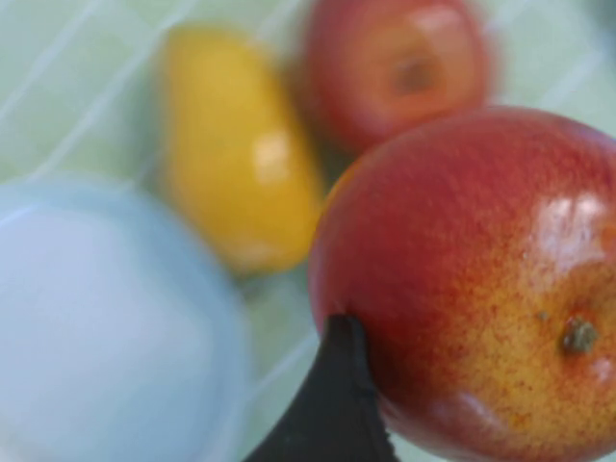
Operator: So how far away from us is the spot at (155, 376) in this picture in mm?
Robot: 299 mm
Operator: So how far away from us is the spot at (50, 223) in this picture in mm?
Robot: 311 mm
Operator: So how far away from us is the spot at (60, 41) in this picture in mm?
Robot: 314 mm
